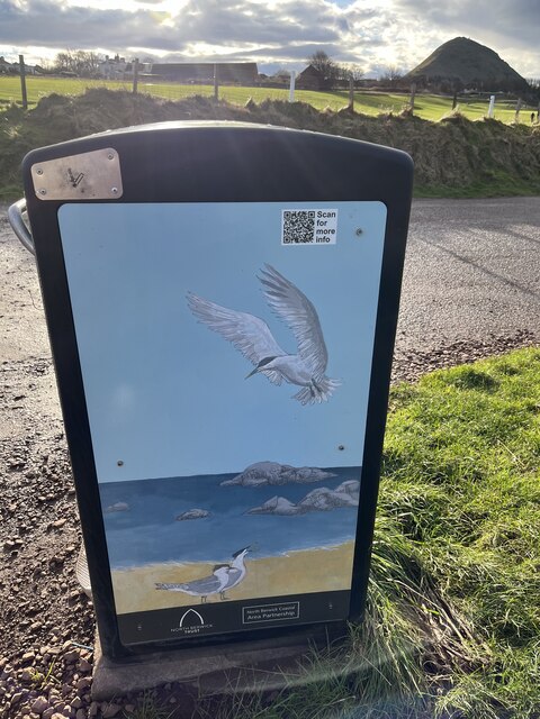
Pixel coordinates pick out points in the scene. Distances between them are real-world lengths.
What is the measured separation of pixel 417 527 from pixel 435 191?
1089 centimetres

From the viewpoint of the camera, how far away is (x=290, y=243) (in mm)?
1412

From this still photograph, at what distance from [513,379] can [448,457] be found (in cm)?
129

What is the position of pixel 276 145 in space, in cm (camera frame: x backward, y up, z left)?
(-133, 51, -1)

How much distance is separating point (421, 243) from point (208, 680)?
701 centimetres

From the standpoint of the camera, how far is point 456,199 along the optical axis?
11695 millimetres

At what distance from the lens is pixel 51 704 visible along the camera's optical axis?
6.04ft

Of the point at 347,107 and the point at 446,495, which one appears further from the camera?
the point at 347,107

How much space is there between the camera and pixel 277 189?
1.37 meters

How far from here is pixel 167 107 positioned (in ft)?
41.4

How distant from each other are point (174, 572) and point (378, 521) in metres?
0.99

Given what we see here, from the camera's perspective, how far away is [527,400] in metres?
3.55

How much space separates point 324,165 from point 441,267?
590 centimetres

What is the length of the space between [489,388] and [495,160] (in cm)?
1200

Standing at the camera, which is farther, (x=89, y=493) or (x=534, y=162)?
(x=534, y=162)

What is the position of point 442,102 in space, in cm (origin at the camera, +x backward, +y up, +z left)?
(-2197, 1003, -674)

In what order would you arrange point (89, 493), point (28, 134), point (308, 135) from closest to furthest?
point (308, 135)
point (89, 493)
point (28, 134)

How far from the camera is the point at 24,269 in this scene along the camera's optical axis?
6.05 m

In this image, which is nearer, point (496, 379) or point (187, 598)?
point (187, 598)

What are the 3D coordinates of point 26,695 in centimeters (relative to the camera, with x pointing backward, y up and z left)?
(-186, -111, 81)

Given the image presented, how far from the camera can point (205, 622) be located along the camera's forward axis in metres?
1.85

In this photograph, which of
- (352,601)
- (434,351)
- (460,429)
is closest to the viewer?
(352,601)

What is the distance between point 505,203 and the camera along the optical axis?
456 inches
